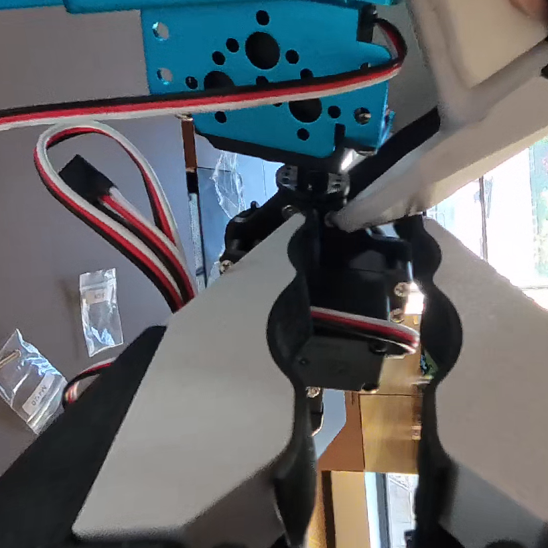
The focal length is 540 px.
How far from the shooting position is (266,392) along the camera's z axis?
83mm

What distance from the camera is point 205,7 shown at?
0.409 feet

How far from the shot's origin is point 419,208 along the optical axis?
0.14 meters

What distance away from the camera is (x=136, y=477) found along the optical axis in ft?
0.24

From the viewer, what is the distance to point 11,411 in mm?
389

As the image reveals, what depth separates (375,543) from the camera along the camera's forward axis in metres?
3.69

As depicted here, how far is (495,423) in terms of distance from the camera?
0.235ft

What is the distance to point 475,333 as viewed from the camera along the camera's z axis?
0.09 metres

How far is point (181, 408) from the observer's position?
0.08 meters
